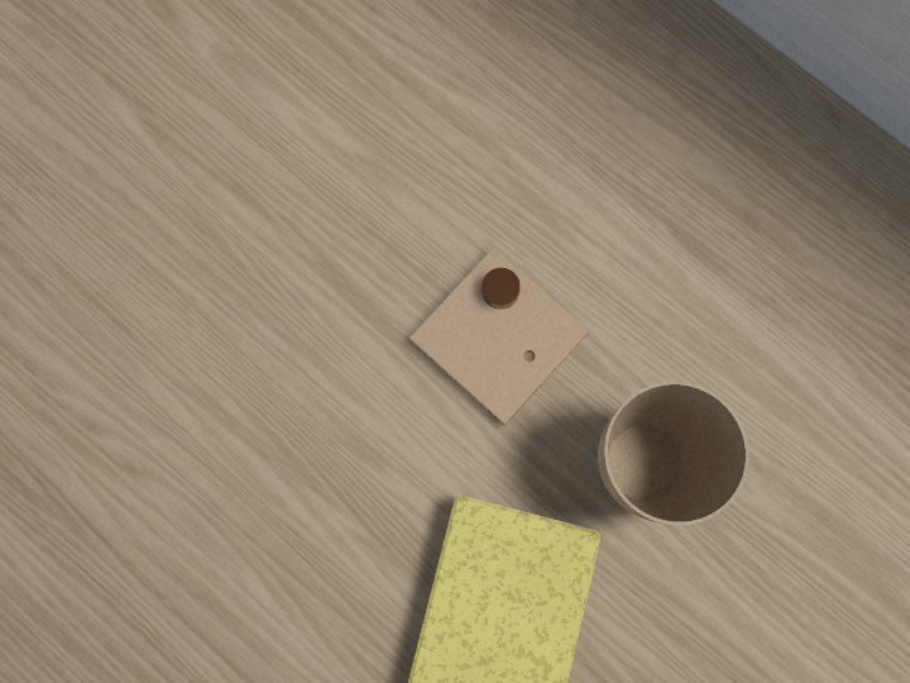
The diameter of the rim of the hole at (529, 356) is 6 millimeters.
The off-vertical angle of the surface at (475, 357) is 90 deg.
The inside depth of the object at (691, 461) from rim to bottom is 87 millimeters.
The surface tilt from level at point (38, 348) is 0 deg.
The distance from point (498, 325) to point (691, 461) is 120 millimeters.
